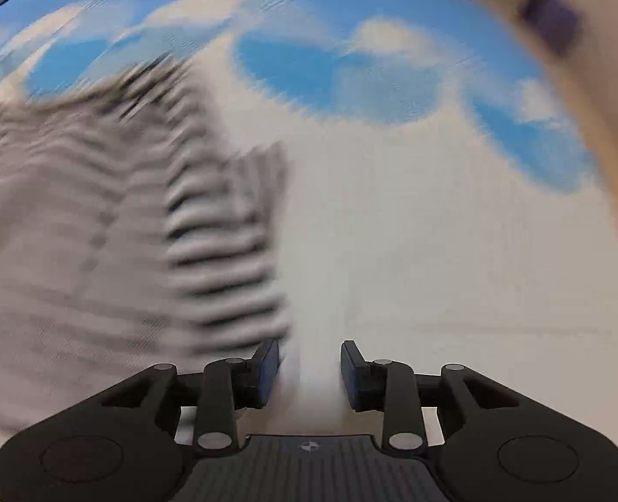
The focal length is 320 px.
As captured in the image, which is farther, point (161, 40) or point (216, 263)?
point (161, 40)

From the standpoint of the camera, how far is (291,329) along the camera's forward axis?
19.4 cm

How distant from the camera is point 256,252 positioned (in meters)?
0.212

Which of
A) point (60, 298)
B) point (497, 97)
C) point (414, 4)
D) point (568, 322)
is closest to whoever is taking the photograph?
point (60, 298)

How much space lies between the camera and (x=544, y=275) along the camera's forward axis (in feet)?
0.879

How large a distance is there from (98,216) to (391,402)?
21.5 cm

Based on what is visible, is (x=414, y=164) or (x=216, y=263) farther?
(x=414, y=164)

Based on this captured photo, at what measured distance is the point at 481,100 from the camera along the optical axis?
0.380 m

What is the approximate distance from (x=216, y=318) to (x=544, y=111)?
0.625 meters

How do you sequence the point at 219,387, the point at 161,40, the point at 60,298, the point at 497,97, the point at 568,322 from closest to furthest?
the point at 219,387 < the point at 60,298 < the point at 568,322 < the point at 161,40 < the point at 497,97

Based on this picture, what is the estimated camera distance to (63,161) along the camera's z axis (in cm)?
17.6

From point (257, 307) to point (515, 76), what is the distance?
0.629 metres

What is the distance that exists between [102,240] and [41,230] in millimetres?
53

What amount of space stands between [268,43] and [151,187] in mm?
248

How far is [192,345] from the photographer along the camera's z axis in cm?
16.0

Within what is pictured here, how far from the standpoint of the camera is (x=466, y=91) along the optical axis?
0.380m

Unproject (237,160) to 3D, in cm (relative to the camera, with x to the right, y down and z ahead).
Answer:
(-5.5, -7.0, 24.1)

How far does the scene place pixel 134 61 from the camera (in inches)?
10.98

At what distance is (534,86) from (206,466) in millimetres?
736

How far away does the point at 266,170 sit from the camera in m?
0.243

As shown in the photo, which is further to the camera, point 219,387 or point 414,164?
point 414,164

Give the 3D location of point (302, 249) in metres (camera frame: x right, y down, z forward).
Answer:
(-0.004, -0.001, 0.221)

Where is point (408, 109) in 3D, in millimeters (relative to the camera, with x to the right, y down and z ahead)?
(109, -157, 321)
